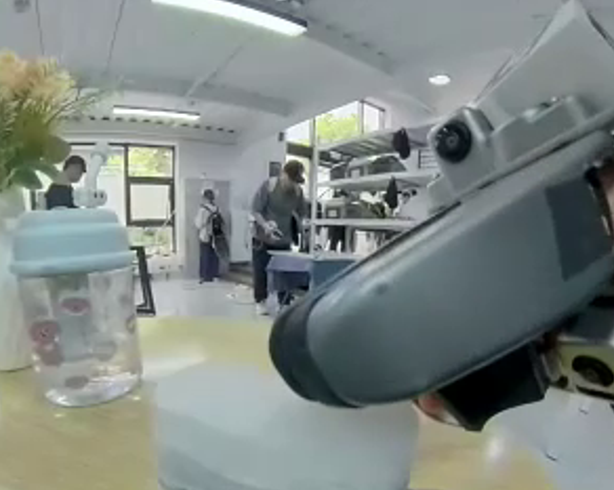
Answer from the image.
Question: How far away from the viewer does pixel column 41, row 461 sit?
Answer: Maybe 4.4 in.

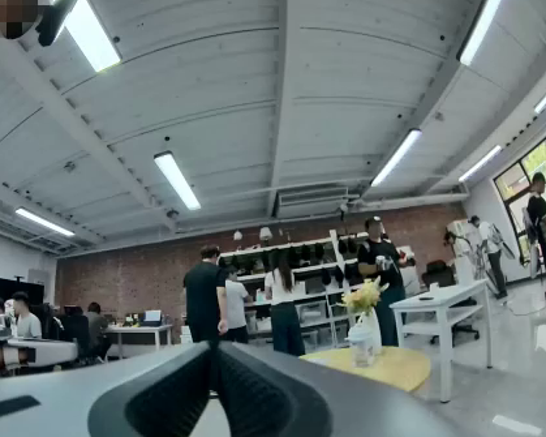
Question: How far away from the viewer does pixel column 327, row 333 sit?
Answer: Maybe 109.3 in.

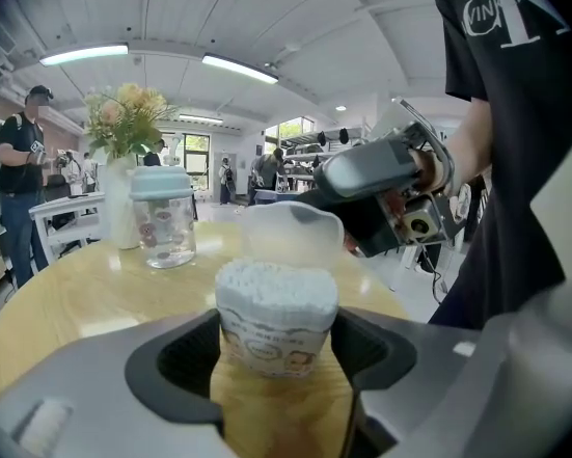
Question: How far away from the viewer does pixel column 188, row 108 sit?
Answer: Maybe 117.9 in.

